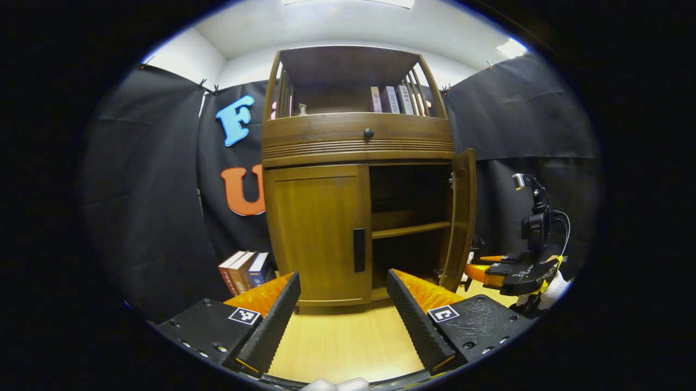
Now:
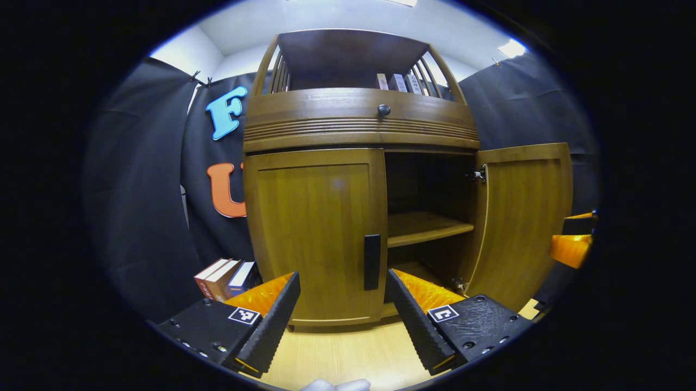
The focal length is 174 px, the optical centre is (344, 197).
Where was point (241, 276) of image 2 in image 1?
[258, 264]
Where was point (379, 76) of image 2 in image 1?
[373, 89]
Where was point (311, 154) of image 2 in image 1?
[314, 170]
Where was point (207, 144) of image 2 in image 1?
[219, 150]
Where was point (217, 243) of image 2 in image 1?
[231, 239]
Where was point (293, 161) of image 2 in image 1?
[301, 174]
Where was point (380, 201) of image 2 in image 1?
[366, 204]
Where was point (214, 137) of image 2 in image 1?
[226, 143]
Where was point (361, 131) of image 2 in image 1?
[351, 150]
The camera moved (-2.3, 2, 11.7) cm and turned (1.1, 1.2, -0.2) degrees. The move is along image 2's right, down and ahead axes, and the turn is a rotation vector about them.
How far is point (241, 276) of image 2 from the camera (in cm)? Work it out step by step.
In image 1: (258, 264)
Lens distortion: too large to triangulate
Depth ~ 35.3 cm
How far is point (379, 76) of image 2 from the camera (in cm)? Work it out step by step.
In image 1: (373, 89)
Lens distortion: too large to triangulate
Depth ~ 51.5 cm
